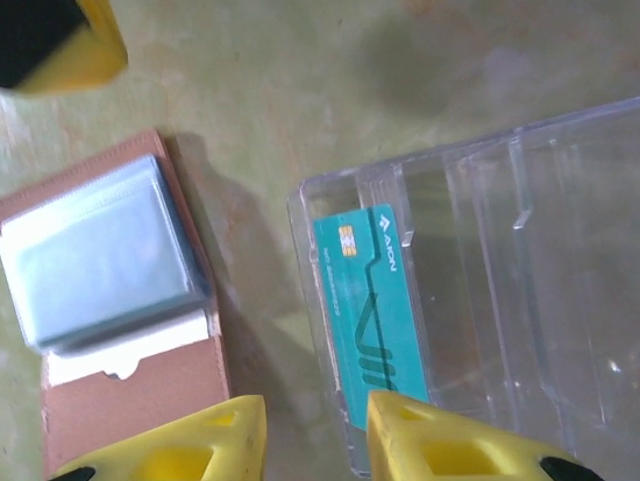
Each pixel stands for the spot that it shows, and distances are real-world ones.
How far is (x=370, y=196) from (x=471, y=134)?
47 millimetres

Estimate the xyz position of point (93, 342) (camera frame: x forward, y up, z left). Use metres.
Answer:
(0.214, -0.049, 0.109)

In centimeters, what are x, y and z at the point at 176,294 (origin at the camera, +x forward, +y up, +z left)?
(19.9, -2.4, 6.4)

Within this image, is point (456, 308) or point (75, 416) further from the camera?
point (75, 416)

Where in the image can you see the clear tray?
[538,249]

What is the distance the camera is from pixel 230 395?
19.1cm

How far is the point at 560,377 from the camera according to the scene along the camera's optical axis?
181mm

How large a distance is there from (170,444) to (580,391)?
6.66 inches

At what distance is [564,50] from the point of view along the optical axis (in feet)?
0.568

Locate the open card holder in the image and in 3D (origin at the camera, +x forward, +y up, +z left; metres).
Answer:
(108, 284), at (0.206, -0.020, 0.098)

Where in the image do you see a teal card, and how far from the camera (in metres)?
(369, 295), 0.162 metres

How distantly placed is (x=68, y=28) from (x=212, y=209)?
0.094 meters

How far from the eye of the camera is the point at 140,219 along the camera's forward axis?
0.202 metres

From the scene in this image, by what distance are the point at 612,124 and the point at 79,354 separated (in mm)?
253

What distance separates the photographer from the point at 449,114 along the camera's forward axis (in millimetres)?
184

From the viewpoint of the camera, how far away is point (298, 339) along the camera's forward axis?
0.204 meters

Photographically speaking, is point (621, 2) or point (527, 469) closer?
point (527, 469)

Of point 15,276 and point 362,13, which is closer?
point 362,13

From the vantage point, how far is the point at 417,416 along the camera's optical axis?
80mm

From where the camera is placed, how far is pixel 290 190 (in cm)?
20.0
